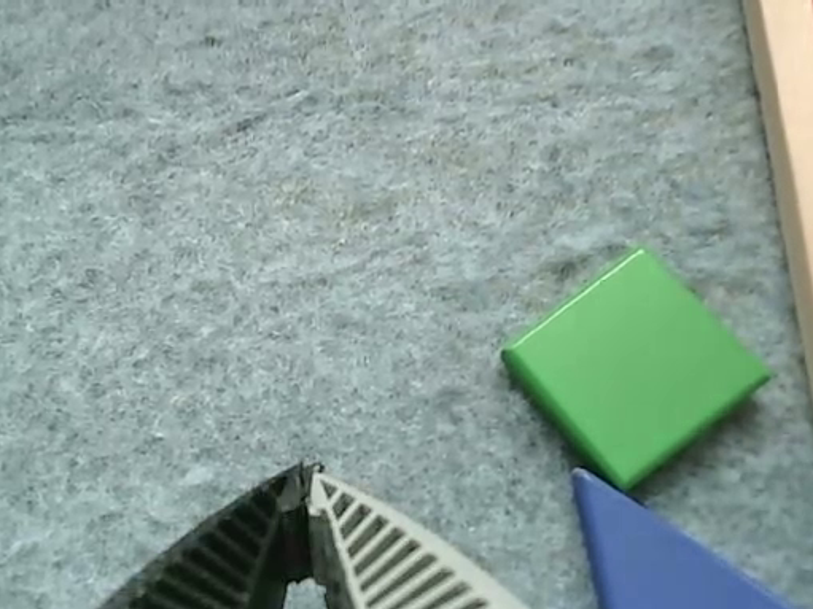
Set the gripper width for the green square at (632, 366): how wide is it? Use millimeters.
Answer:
36 mm
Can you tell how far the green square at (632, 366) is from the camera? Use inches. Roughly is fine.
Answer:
5 in
